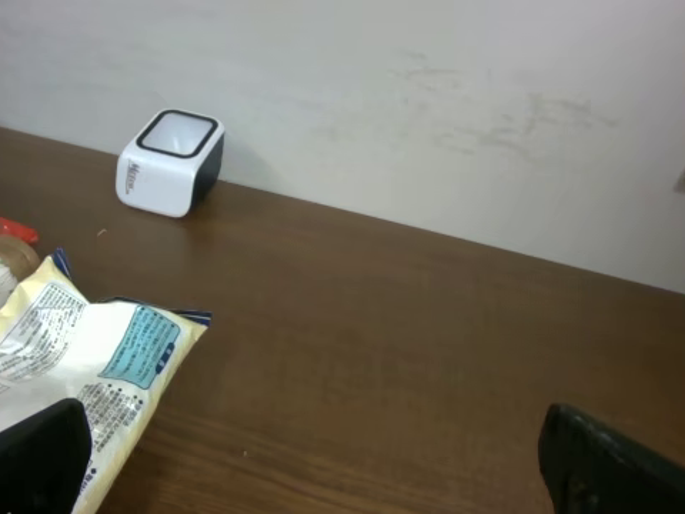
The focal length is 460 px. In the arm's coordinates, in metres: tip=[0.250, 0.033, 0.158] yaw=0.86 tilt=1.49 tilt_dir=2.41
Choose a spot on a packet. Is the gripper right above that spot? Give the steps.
Packet: at (62, 347)
Where the gripper would land: below the picture
Error right in the picture ≈ -0.134 m
Error up in the picture ≈ 0.155 m
Picture right, in the arm's axes = (cos(yaw), sin(yaw)) = (cos(0.86), sin(0.86)) = (0.652, 0.758)
Picture up, in the arm's axes = (-sin(yaw), cos(yaw)) = (-0.758, 0.652)
Move = error right * picture right + error up * picture up = -0.134 * (0.652, 0.758) + 0.155 * (-0.758, 0.652) = (-0.205, -0.001) m
Target = tip + move = (0.250, 0.033) + (-0.205, -0.001) = (0.045, 0.032) m
Distance to move = sqrt((-0.205)^2 + (-0.001)^2) = 0.205 m
Lined up (within 0.02 m)? 0.205 >= 0.02, so no
